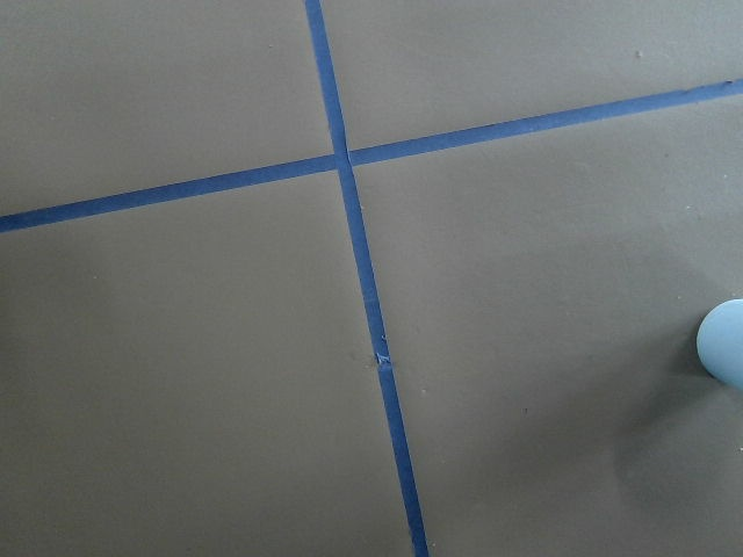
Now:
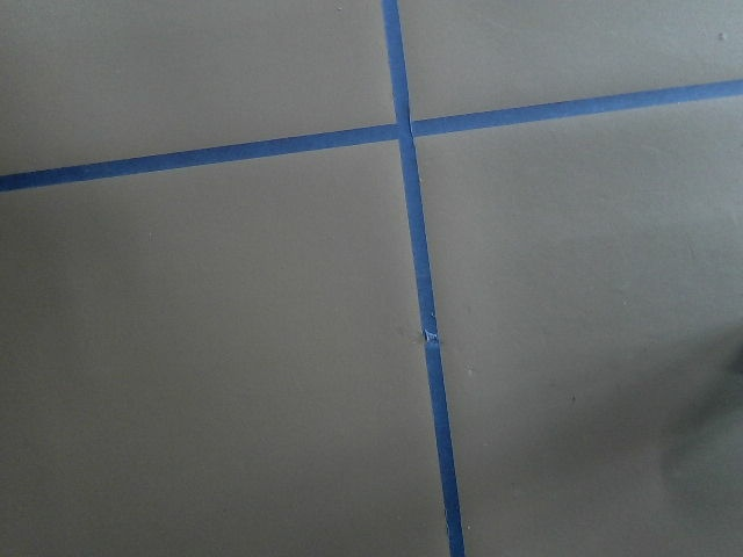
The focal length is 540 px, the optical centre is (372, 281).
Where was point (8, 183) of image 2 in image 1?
out of view
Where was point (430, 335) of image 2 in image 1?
[382, 358]
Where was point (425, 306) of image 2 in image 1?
[375, 330]
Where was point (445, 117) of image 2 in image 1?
[381, 145]
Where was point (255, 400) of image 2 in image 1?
[213, 436]
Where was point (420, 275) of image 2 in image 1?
[368, 300]
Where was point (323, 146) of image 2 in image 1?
[264, 180]
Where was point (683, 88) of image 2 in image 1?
[606, 105]
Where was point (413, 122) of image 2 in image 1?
[351, 152]
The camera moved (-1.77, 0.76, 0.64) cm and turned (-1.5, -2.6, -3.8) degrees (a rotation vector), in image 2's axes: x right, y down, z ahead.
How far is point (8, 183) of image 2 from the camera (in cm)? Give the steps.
Same point in image 1: out of view, so can't triangulate
Depth by eye: about 34.0 cm
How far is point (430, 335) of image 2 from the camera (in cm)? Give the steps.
Same point in image 1: (382, 358)
Lens distortion: small
Corrected for the turn = (382, 358) rotated by (1.5, 2.6, 3.8) degrees = (402, 345)
Shift in x = 402 - 430 = -28 px
Pixels from centre = 402 - 372 = 30 px
Depth = (focal length * move right - pixels from centre * move ahead) / shift = (540 * (-1.77) - 30 * 0.64) / (-28) = (-955.8 - 19.2) / (-28) = -975 / (-28) = 34.8 cm
